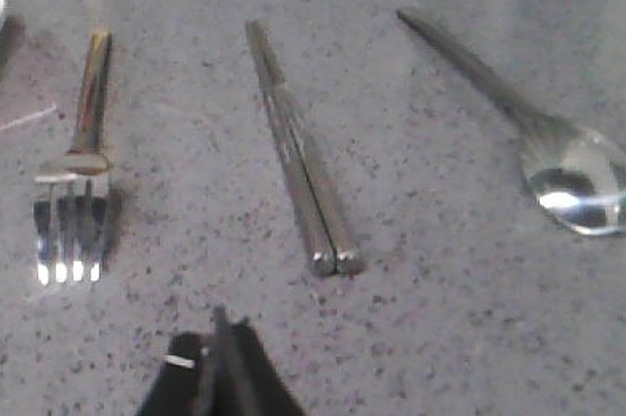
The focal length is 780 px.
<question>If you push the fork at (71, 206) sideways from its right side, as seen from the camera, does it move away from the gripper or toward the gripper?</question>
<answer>Away from the gripper</answer>
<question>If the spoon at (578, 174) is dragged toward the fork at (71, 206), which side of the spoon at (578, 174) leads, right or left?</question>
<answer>Left</answer>
